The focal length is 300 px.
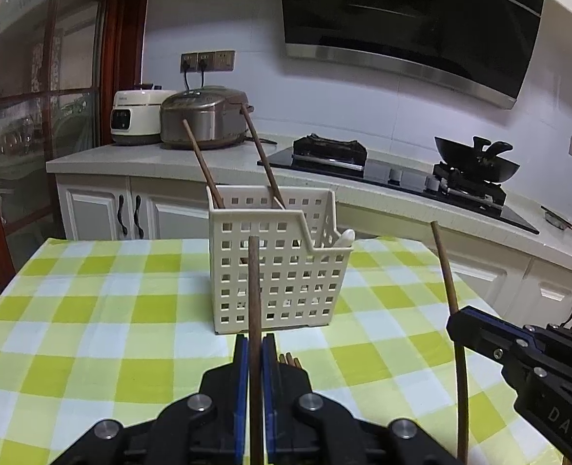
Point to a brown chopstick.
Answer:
(254, 291)

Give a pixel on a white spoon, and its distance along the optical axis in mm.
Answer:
(346, 236), 305 mm

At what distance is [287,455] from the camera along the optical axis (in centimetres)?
6.0

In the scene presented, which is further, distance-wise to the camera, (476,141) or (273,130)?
(273,130)

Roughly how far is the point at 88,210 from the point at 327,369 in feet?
3.068

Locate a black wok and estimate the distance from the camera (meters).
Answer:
(476,155), 0.714 meters

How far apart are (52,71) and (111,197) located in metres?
0.712

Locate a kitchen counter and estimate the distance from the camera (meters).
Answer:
(159, 159), 0.780 meters

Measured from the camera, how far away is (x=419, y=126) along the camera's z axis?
1.078 metres

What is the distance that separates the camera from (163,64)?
1.189 meters

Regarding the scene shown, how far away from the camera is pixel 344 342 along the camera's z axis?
333 millimetres

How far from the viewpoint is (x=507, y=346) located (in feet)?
0.370

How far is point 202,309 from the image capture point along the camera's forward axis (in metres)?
0.354

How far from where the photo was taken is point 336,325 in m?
0.362

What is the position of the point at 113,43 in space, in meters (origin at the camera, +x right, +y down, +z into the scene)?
(-0.779, -0.946, 1.064)

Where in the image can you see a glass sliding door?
(28, 144)

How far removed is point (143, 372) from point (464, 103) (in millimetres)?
1327

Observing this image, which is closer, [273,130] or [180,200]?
[180,200]

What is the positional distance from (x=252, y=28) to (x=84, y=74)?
78.1 centimetres

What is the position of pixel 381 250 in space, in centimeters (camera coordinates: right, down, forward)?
(19.4, 3.3, 58.7)

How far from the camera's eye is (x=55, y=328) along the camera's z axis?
0.894 ft

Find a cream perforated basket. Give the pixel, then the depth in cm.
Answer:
(276, 267), 29.8 cm

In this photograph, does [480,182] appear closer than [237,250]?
No
